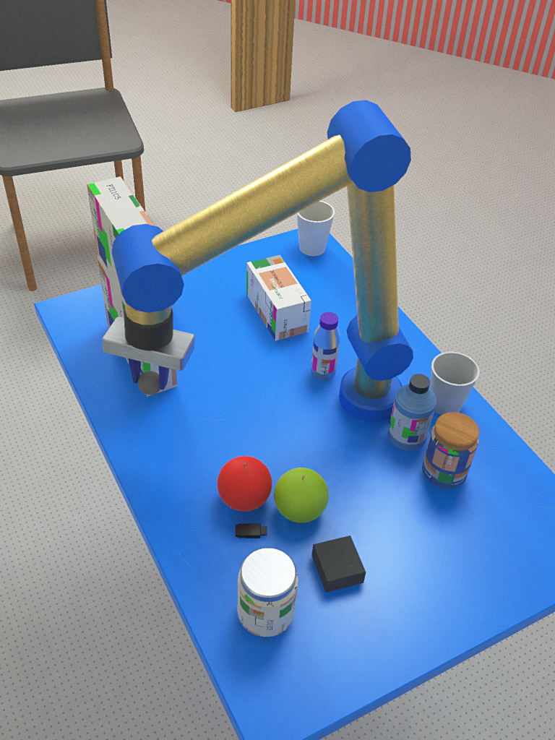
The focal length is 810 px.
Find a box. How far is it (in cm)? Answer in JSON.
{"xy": [277, 297], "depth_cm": 142.2}
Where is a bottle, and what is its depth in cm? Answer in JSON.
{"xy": [412, 413], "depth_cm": 123.0}
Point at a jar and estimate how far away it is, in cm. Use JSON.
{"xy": [450, 450], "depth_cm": 117.7}
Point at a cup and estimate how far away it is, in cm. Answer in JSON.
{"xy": [454, 373], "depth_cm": 135.1}
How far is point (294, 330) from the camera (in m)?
1.457
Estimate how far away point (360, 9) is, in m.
4.075
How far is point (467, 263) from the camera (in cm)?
285.1
